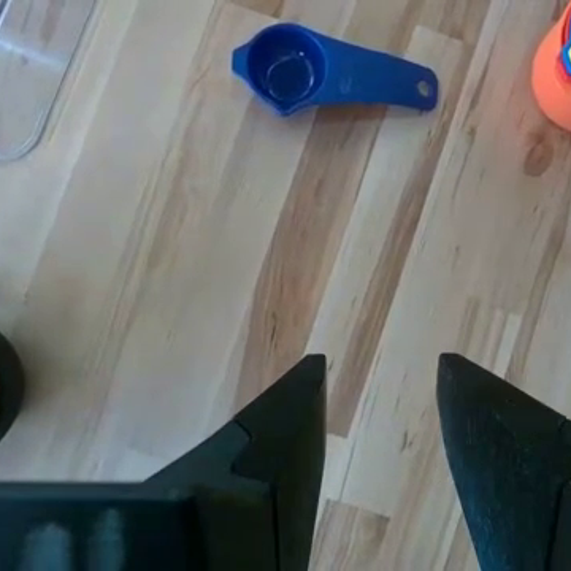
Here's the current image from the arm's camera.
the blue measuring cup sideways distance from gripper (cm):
left: 3.6
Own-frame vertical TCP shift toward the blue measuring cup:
up
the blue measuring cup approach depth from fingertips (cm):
26.8
